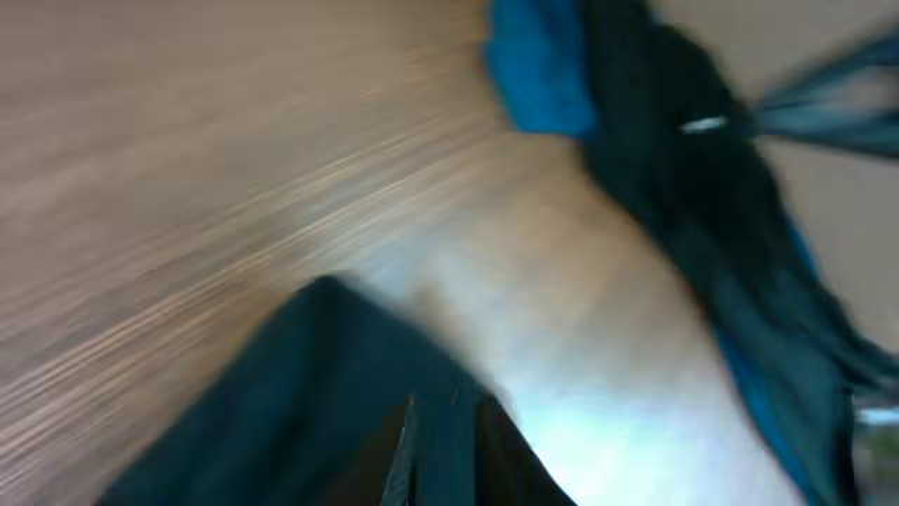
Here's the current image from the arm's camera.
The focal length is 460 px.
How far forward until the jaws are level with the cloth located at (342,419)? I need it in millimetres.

82 mm.

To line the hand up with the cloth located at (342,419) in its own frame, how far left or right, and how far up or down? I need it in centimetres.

Left by 4.8 cm, then down by 8.6 cm.

